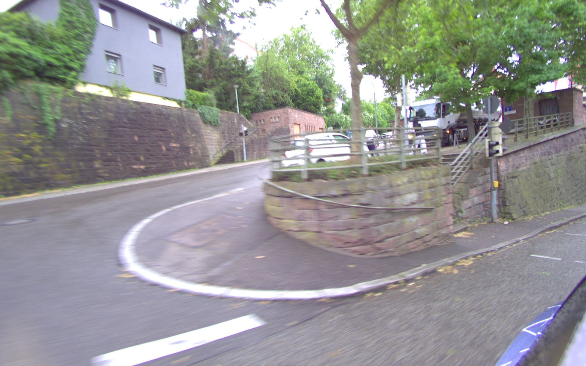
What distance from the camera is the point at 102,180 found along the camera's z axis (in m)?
16.9

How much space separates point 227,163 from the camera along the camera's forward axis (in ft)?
88.0

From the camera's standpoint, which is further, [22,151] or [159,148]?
[159,148]

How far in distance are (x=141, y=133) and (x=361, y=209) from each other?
18.4 metres

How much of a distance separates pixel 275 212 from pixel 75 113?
15812 millimetres

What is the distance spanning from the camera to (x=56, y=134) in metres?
15.5

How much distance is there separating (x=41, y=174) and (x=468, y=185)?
18.2m

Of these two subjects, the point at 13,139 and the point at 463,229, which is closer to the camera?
the point at 463,229

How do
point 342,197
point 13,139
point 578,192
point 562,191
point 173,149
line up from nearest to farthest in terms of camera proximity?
point 342,197 → point 13,139 → point 562,191 → point 578,192 → point 173,149

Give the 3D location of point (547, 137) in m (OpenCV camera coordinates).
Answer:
(12.40, -1.92, 14.53)

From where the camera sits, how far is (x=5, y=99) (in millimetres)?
13966

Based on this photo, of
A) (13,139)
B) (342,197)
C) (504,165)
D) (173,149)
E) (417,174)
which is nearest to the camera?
(342,197)

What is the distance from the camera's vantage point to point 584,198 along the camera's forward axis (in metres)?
17.2

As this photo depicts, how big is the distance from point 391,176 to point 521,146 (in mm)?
9738

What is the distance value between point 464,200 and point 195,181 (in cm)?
1045

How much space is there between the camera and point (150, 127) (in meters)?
20.7

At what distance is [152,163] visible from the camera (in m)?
20.1

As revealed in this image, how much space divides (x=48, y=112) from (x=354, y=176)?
1661 centimetres

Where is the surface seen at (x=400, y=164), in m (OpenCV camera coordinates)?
(2.41, -0.30, 6.54)

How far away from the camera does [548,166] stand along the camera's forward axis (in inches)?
562

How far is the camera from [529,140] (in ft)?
41.6

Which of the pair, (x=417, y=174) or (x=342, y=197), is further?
(x=417, y=174)

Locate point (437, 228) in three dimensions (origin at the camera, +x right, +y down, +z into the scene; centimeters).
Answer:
(342, 109, 696)
